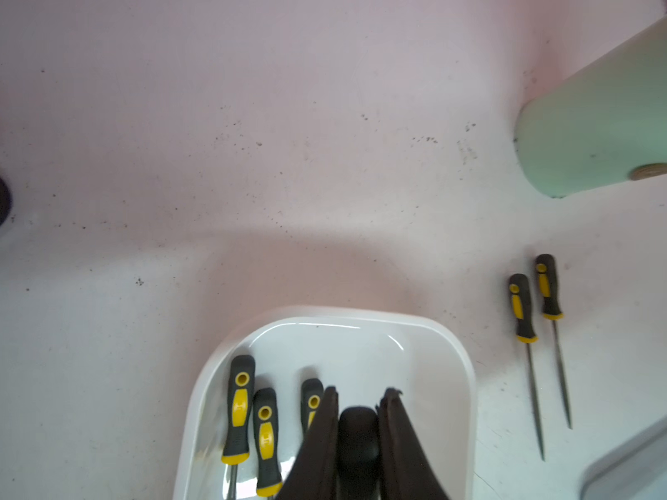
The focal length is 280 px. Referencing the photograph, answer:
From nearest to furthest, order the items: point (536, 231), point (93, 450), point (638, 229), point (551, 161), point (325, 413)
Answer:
point (325, 413), point (93, 450), point (551, 161), point (536, 231), point (638, 229)

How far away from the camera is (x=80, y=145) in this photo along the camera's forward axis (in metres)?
0.19

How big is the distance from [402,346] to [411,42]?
0.26m

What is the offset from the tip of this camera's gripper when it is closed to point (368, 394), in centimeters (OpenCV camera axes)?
(2.0, 5.8, 12.5)

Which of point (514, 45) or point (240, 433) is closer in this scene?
point (240, 433)

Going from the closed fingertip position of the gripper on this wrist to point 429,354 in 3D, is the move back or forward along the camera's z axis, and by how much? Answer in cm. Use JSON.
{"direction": "forward", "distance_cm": 10.9}

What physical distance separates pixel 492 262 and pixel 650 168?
0.14 metres

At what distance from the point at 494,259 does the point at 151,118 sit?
0.30m

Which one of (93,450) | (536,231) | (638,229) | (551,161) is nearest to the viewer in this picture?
(93,450)

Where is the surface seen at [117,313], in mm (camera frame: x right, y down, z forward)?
(-134, 37, 188)

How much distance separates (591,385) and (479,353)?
0.512ft

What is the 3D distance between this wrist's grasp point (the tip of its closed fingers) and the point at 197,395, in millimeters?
88

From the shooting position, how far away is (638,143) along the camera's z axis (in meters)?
0.19

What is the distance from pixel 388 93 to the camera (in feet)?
0.80

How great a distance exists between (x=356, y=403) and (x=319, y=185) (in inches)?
6.41

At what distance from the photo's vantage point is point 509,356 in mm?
258

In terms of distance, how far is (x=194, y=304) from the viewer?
19.8 centimetres

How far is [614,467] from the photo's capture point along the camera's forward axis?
282 millimetres

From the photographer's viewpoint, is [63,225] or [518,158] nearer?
[63,225]

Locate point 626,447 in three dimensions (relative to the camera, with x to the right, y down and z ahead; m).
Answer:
(0.334, 0.211, 0.291)

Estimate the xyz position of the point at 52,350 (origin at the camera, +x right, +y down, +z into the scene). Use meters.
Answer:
(-0.164, 0.055, 0.180)

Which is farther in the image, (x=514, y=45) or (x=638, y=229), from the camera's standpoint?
(x=638, y=229)

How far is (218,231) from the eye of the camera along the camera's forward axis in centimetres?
20.5

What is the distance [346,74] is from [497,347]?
27.1cm

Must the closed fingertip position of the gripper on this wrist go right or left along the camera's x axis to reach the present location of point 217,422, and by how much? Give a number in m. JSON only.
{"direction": "left", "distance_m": 0.083}

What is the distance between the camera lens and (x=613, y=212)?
30.8 cm

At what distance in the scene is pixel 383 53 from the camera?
246 millimetres
